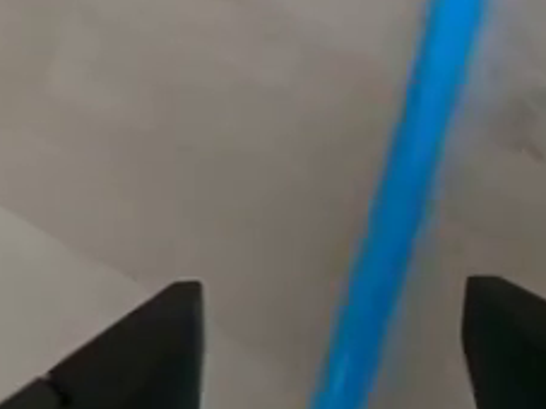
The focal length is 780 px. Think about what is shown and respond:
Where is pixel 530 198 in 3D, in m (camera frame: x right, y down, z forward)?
(0.040, -0.001, 0.122)

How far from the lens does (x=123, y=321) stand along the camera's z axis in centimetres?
8.9

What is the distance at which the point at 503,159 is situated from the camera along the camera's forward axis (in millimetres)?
122

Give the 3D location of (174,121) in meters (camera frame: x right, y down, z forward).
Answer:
(-0.017, -0.014, 0.130)

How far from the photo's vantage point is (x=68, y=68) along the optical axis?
0.13 m

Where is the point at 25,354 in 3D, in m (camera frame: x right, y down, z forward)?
(-0.044, 0.027, 0.138)

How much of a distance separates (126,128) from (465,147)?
0.06 metres

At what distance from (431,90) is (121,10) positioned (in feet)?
0.17

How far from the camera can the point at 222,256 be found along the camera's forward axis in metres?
0.13

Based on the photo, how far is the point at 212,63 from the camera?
128 mm

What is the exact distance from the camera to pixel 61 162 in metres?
0.13

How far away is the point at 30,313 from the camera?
13.7cm

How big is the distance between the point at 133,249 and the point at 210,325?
0.060ft

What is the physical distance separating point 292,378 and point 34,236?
51 millimetres

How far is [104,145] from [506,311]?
0.236 ft

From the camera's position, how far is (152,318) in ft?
0.29

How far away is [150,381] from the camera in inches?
2.94
